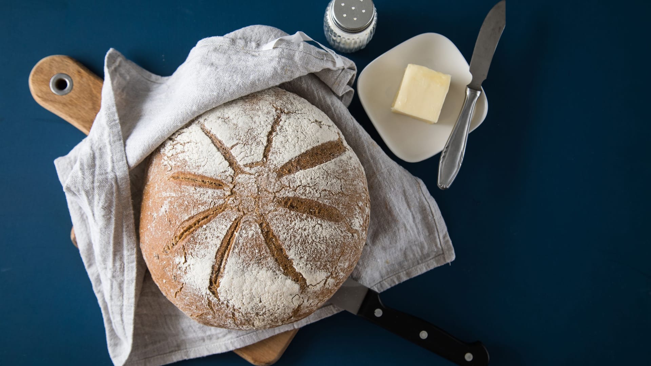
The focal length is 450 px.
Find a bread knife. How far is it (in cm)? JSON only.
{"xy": [407, 325], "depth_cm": 42.6}
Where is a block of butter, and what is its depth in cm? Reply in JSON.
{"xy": [421, 93], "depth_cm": 41.5}
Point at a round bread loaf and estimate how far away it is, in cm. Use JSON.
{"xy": [253, 212], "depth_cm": 33.7}
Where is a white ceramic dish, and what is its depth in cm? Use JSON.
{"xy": [389, 83], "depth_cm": 44.0}
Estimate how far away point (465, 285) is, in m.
0.472
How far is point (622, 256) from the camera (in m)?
0.470
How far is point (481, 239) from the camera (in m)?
0.471
